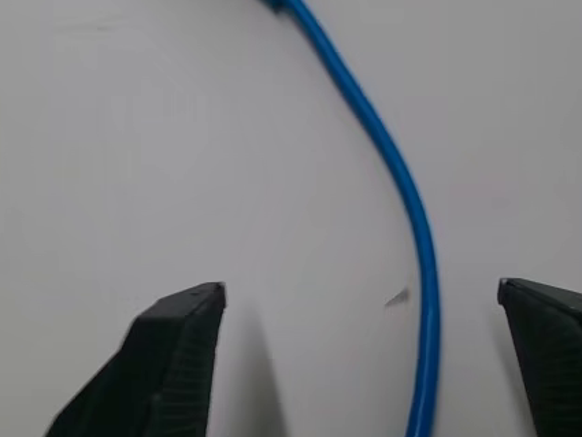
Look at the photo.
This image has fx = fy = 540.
distance camera to the spot at 392,333 - 0.125 meters
farther target (the spot at 423,173, the spot at 245,386) - the spot at 423,173
distance from camera to the spot at 155,341 - 0.073 meters
estimated depth of the spot at 248,377 - 0.122 meters
the spot at 240,345 camera distance - 0.126 meters
the spot at 458,333 camera depth - 0.122 meters
